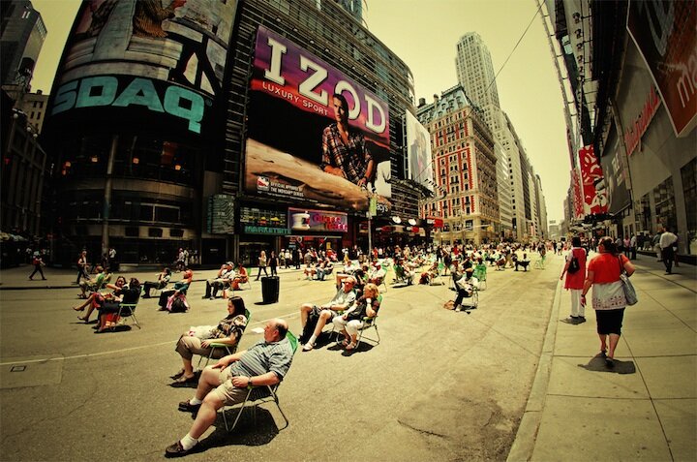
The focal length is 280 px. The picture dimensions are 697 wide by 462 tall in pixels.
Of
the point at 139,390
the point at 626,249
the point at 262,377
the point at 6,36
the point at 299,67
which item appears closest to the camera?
the point at 262,377

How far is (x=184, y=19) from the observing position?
2941cm

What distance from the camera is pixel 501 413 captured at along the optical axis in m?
3.30

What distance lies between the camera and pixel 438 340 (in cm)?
602

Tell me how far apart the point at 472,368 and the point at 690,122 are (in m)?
10.7

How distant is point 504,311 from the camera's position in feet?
28.0

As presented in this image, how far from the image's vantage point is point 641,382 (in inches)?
141

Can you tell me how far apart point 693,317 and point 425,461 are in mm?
6785

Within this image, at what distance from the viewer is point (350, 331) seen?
18.0 feet

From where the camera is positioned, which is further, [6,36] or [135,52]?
[6,36]

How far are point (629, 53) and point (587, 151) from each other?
1771cm

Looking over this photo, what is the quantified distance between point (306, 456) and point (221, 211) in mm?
29629

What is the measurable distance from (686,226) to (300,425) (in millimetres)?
18558

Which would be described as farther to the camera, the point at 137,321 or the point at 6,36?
the point at 6,36

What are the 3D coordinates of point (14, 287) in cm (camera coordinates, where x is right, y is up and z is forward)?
(-1680, -282, 1422)

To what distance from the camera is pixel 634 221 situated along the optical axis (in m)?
22.5

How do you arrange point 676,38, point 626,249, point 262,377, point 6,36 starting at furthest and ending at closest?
point 6,36 → point 626,249 → point 676,38 → point 262,377

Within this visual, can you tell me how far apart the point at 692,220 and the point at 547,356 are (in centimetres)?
1388

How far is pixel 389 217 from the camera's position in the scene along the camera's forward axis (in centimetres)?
4644

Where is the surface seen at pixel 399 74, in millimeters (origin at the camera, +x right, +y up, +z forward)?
(12342, 38084, 68750)

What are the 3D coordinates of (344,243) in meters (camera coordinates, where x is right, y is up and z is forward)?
(-0.63, -1.82, 40.88)

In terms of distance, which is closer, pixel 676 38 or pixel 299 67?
pixel 676 38

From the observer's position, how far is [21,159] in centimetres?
4972
